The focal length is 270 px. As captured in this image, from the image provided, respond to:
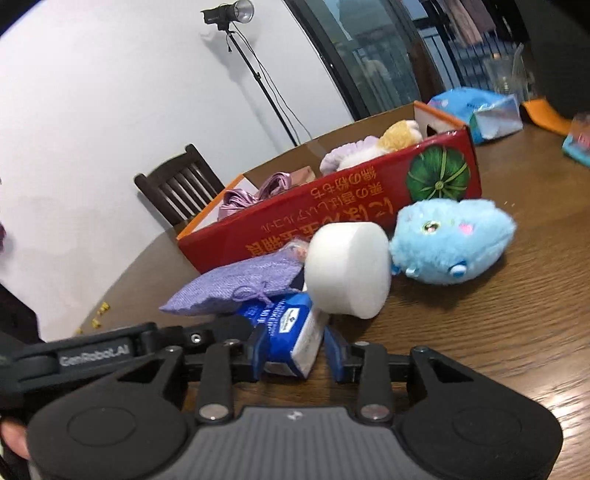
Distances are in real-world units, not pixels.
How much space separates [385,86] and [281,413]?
209.6cm

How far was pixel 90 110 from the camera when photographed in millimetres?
692

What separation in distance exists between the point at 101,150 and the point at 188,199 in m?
0.425

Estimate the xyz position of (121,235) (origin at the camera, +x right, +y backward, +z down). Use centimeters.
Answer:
(-59.9, -80.5, -10.8)

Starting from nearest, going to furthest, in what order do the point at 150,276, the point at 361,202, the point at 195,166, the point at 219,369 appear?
the point at 219,369, the point at 361,202, the point at 150,276, the point at 195,166

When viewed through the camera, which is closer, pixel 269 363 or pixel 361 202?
pixel 269 363

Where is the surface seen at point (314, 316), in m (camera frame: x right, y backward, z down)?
(0.012, -0.175, 0.032)

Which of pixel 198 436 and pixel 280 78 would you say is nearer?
pixel 198 436

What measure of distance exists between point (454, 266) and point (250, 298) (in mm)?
138

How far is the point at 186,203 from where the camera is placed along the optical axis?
1.026m

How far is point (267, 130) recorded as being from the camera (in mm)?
1787

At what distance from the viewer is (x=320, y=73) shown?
1.456 m

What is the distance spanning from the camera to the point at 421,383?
68 mm

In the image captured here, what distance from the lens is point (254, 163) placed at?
162.0 cm

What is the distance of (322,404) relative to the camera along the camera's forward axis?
0.464 feet

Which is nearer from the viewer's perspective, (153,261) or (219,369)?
(219,369)

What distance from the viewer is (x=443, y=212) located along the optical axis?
6.16 inches

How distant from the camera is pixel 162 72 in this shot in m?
1.026

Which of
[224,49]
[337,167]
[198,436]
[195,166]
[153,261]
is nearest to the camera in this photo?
[198,436]

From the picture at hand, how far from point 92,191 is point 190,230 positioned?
0.705 metres

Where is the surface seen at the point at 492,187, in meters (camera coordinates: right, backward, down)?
(0.190, -0.207, -0.076)

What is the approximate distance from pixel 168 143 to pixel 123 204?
39.6 cm

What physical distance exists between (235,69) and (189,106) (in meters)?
0.634
